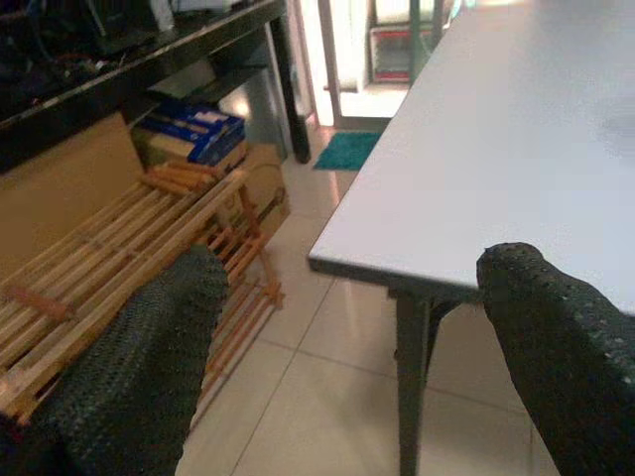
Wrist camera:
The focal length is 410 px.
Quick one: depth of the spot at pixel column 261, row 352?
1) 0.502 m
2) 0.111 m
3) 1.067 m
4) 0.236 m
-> 3)
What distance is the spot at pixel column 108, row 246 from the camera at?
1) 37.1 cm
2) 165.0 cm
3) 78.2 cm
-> 3)
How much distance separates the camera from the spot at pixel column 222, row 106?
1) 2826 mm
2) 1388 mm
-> 2)
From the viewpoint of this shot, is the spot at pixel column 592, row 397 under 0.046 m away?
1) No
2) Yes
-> 1)
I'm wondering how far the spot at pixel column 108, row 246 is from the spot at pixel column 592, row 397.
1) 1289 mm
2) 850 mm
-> 2)
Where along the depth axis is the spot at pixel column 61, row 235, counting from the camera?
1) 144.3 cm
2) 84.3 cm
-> 2)
